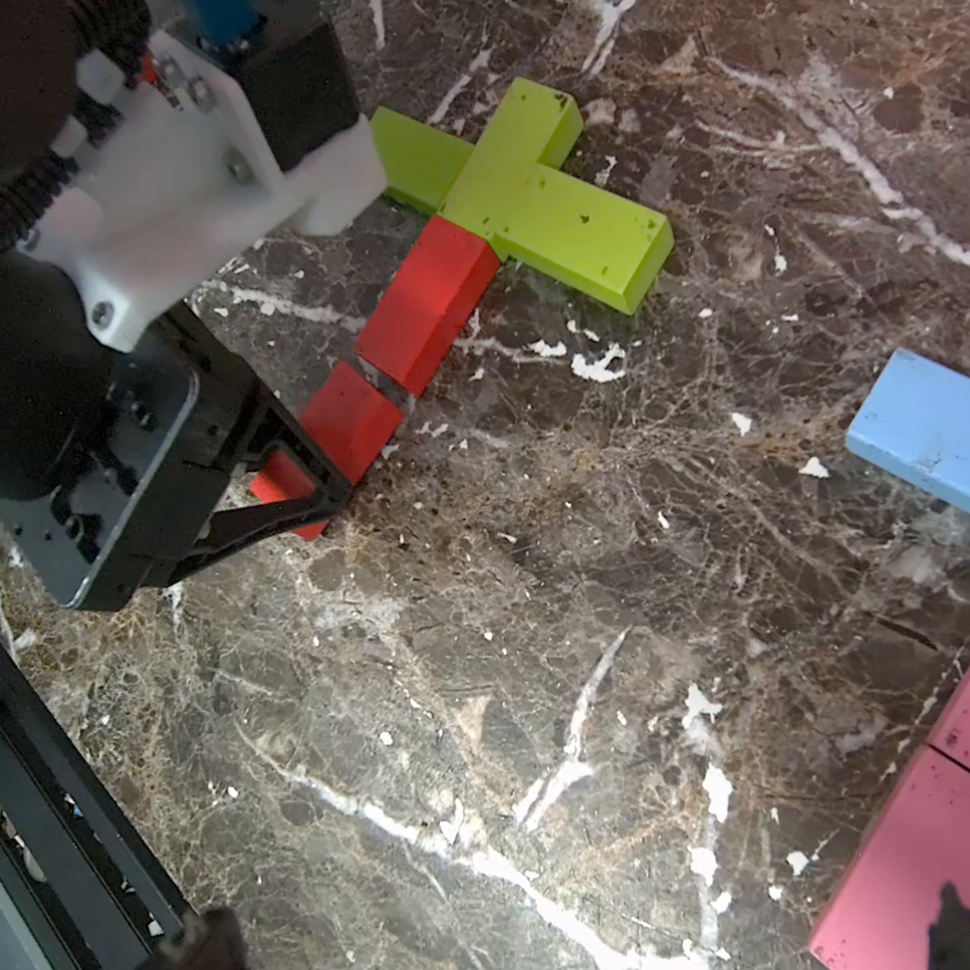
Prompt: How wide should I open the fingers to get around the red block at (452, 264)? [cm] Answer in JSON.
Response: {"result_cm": 3}

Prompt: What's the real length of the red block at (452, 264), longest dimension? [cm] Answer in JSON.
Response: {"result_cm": 6}

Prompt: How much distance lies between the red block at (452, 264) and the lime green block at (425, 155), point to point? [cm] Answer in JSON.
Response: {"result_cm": 5}

